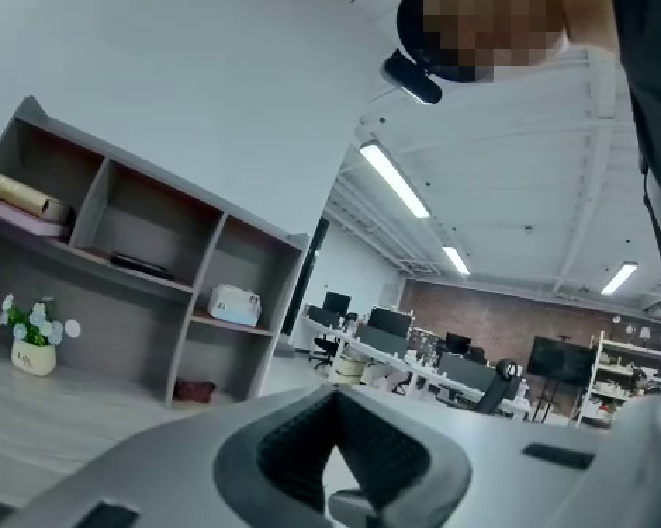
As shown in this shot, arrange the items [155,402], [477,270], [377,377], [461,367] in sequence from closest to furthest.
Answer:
[155,402], [461,367], [377,377], [477,270]

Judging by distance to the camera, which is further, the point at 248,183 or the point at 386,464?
the point at 248,183

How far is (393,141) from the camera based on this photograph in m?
2.067

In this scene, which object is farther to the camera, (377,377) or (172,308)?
(377,377)

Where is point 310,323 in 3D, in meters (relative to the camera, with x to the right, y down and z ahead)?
(-0.372, 1.082, 3.716)

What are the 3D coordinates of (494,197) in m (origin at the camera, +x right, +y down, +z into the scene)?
(1.977, -0.853, 2.174)

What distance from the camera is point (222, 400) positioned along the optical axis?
22.01 inches

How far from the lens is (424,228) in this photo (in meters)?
3.567

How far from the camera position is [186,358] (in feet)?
1.790

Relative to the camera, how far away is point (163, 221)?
49.5cm

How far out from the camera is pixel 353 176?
9.504 ft

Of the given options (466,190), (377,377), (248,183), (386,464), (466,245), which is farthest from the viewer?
(466,245)

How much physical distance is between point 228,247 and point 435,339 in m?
2.693

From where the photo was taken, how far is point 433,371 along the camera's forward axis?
2044 mm

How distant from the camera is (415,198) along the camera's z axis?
2221mm

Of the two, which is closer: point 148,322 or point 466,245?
point 148,322

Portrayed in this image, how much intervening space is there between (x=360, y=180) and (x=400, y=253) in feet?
8.190

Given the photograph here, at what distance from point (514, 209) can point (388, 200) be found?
175.6 cm

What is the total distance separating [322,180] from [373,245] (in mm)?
3891

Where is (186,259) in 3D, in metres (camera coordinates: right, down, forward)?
(-0.412, -0.021, 0.542)

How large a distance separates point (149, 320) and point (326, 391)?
25.40 inches

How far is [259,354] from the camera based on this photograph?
632mm

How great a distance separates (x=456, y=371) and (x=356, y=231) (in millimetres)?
3181
